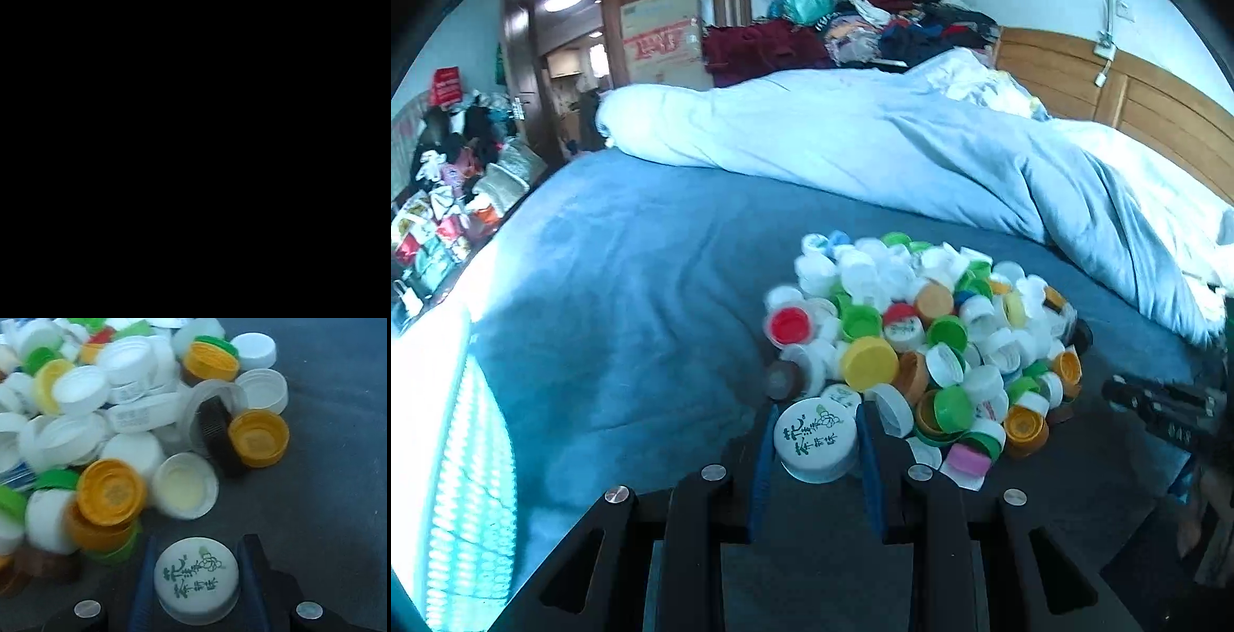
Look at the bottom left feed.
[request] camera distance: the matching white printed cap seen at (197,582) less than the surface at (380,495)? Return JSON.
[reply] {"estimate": true}
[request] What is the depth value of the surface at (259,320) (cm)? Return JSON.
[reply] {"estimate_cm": 25.2}
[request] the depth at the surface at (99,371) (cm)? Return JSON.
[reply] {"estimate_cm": 17.5}
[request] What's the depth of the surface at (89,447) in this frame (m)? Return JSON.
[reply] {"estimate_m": 0.161}
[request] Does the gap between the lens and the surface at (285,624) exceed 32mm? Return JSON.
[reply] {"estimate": true}
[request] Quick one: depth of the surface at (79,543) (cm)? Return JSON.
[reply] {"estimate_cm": 14.5}
